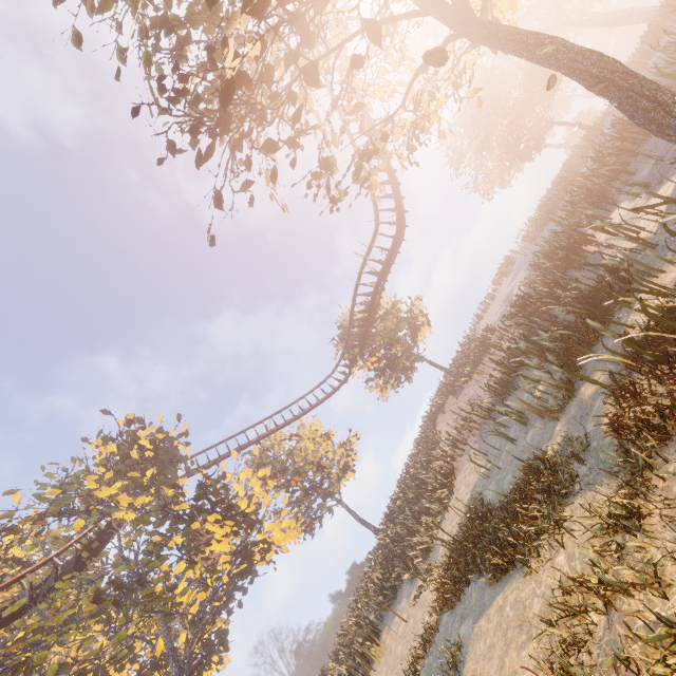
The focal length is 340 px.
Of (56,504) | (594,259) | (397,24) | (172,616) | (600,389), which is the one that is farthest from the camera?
(56,504)

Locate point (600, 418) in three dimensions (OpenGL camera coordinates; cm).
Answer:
(485, -149, -625)

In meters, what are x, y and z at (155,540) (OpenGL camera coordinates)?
(-8.11, -9.00, -15.05)

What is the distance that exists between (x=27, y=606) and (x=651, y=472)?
68.7 feet

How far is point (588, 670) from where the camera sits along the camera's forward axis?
12.2 ft

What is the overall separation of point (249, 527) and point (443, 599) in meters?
11.8

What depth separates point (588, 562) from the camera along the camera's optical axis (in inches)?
182

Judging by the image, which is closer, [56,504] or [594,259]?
[594,259]

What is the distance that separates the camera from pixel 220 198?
24.6ft

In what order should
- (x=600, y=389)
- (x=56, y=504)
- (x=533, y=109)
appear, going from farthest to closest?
(x=533, y=109), (x=56, y=504), (x=600, y=389)

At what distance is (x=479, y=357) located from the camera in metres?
24.8

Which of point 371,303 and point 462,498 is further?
point 371,303

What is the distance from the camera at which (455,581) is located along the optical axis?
9133 mm

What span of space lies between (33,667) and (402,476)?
23.1 metres

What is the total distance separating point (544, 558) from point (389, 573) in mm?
15474

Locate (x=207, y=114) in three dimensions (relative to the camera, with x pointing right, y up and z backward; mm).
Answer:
(-2631, 4505, -6816)

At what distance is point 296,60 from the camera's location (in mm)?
5801

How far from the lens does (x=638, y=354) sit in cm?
545

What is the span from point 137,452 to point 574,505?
75.2 feet

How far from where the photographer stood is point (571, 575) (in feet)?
14.4

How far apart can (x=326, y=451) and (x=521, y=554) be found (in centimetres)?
2773

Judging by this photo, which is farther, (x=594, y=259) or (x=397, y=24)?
(x=594, y=259)

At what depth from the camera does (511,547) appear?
7.05 m
